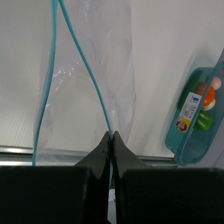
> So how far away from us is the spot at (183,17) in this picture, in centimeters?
Roughly 48.0 centimeters.
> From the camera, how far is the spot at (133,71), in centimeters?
The depth is 43.8 centimeters.
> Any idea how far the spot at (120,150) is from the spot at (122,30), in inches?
The distance is about 13.2 inches.
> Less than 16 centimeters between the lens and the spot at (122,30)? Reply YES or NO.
NO
